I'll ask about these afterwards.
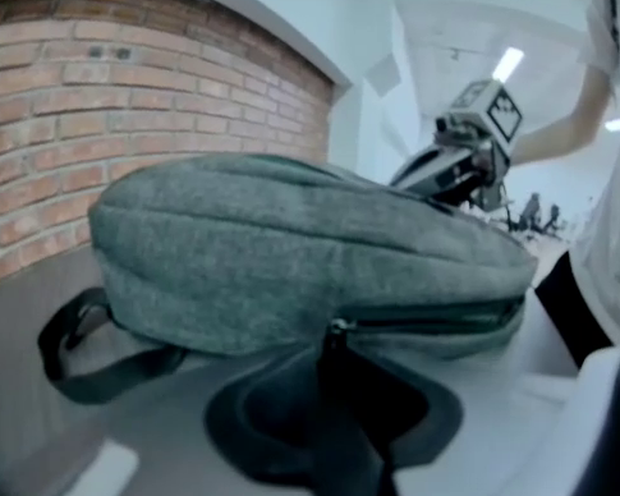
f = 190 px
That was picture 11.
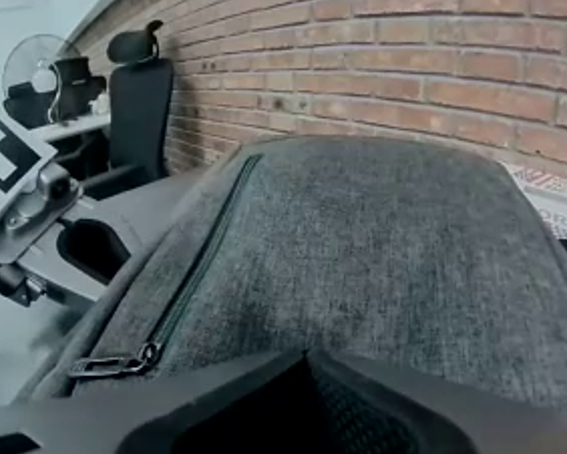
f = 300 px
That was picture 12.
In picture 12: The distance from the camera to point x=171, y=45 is 1144 millimetres.
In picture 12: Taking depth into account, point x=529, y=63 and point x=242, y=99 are 805 millimetres apart.
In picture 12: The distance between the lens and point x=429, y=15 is 451 millimetres.
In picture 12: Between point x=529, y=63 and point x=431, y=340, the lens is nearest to point x=431, y=340.
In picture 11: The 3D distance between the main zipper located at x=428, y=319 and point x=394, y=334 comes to 24 millimetres.
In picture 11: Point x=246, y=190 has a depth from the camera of 101 millimetres.
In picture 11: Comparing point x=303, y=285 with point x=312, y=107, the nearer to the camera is point x=303, y=285.
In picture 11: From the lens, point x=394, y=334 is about 99 millimetres away.
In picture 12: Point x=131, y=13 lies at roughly 1330 millimetres from the camera.
